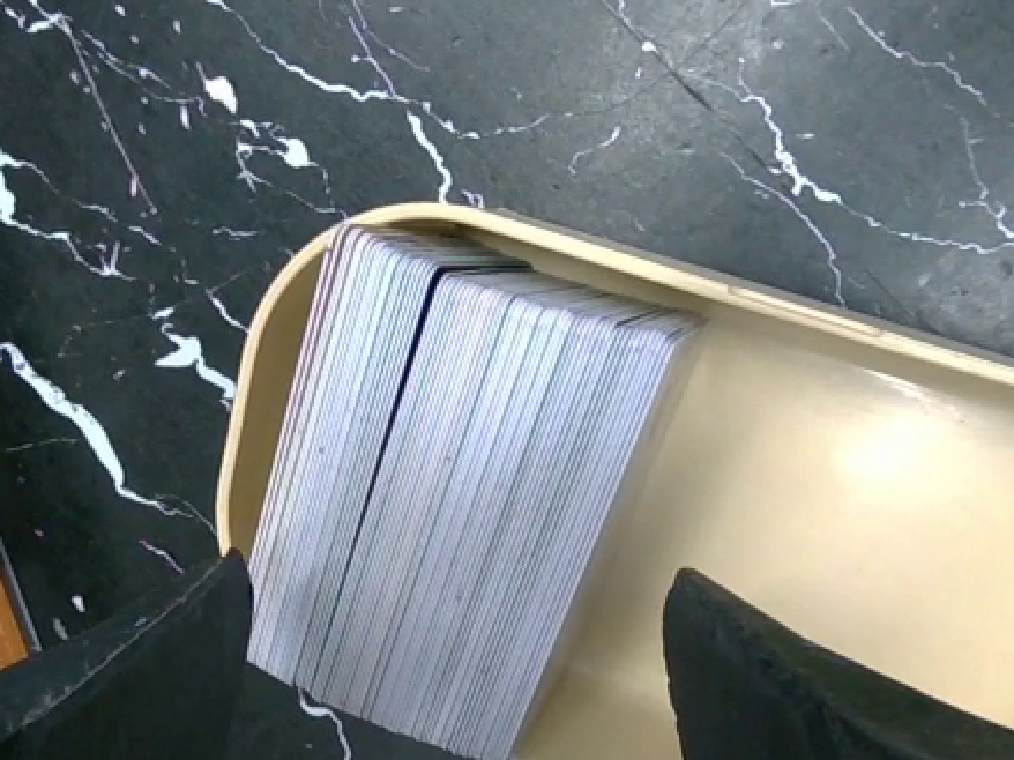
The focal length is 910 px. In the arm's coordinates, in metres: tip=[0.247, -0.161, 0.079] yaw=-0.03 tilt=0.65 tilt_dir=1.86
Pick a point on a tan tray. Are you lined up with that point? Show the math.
Tan tray: at (985, 527)
Going straight down, the gripper lands at: (462, 571)
Error right in the picture ≈ 0.098 m
Error up in the picture ≈ -0.002 m
Picture right, in the arm's axes = (cos(yaw), sin(yaw)) = (cos(-0.03), sin(-0.03)) = (1.000, -0.030)
Picture up, in the arm's axes = (-sin(yaw), cos(yaw)) = (0.030, 1.000)
Move = error right · picture right + error up · picture up = 0.098 · (1.000, -0.030) + (-0.002) · (0.030, 1.000) = (0.098, -0.005) m
Goal = tip + move = (0.247, -0.161) + (0.098, -0.005) = (0.345, -0.166) m
Length of the move = √(0.098² + (-0.005)²) = 0.098 m
Lined up (within 0.02 m)? 0.098 ≥ 0.02, so no
